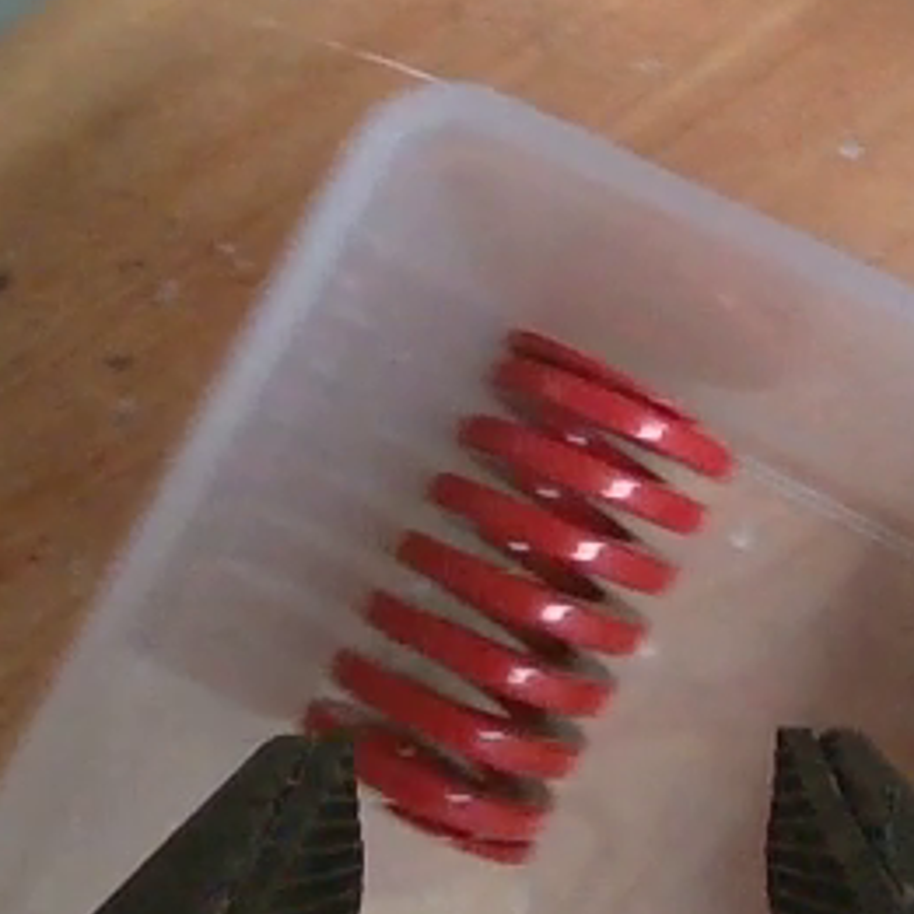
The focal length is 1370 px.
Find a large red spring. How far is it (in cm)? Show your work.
Location: (471, 730)
Endpoints: (403, 813), (633, 380)
Size in the image = sqrt((633 - 403)**2 + (813 - 380)**2) = 490 px
True size ~ 5.1 cm
Distance = focal length * true size / size in the image = 1370 * 5.1 / 490 = 14.3 cm
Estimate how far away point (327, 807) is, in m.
0.09
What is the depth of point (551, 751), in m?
0.14
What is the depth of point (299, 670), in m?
0.17
